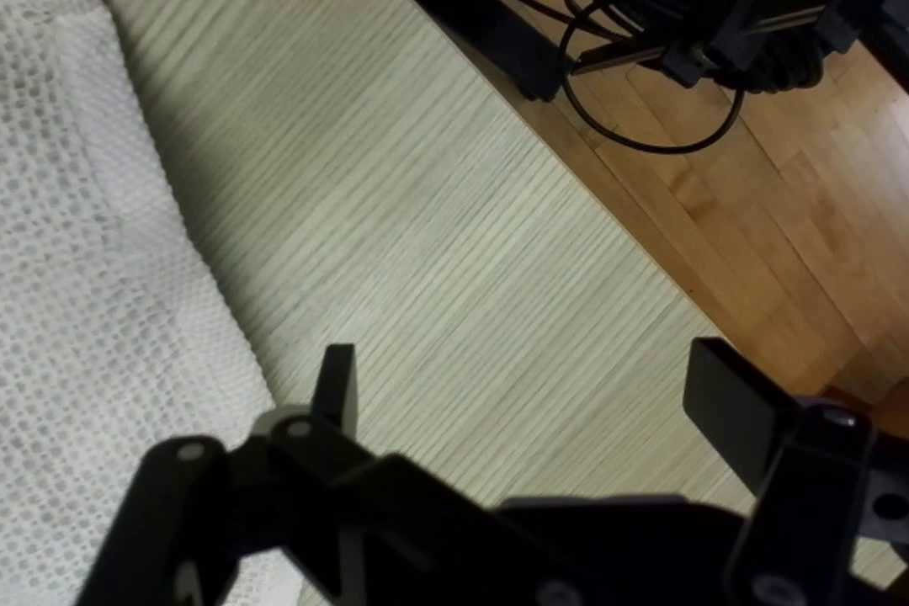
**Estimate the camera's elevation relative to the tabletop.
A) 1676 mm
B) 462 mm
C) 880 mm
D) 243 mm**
D

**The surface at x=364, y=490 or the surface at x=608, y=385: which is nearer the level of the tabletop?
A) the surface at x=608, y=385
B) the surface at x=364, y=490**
A

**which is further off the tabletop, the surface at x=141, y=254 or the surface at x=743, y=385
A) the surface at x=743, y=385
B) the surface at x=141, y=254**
A

